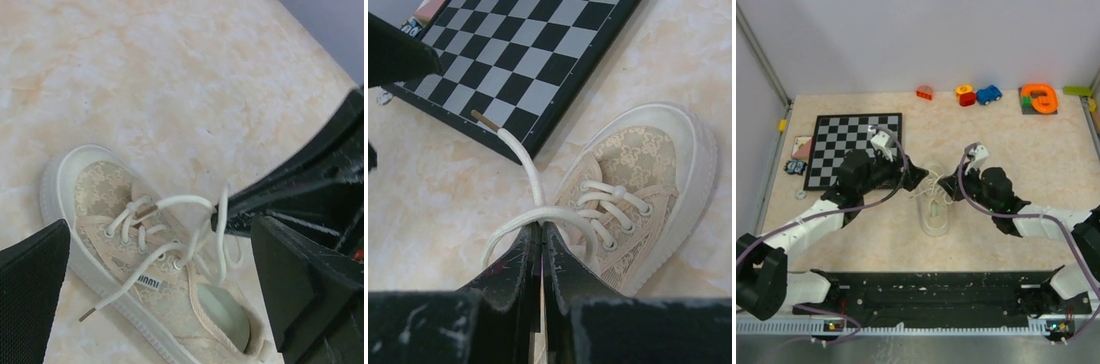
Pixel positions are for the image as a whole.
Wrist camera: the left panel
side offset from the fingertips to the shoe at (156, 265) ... Left by 0.006 m
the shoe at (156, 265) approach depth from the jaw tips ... 0.035 m
